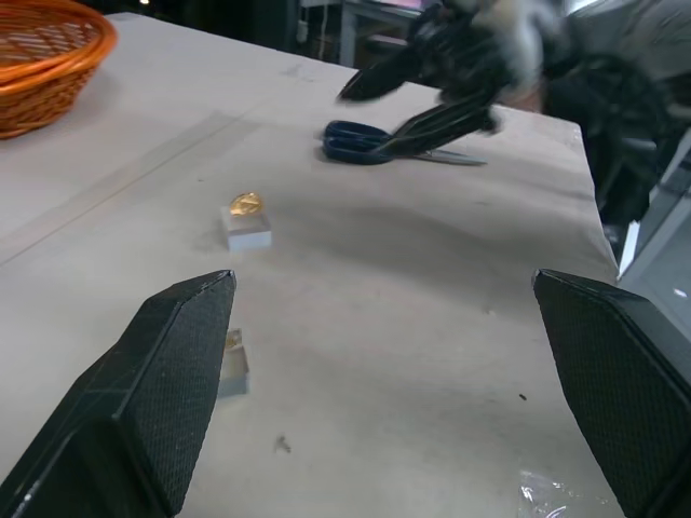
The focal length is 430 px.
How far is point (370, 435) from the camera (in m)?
0.20
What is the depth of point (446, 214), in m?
0.36
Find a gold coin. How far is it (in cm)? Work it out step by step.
Location: (248, 204)
Edge pixels: (230, 207), (261, 201)
Size in the image = sqrt((261 - 230)^2 + (207 - 201)^2) = 32 px
True size ≈ 2.1 cm
Distance from the camera = focal length * true size / size in the image = 430 * 2.1 / 32 = 28.2 cm
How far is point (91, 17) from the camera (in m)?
0.42
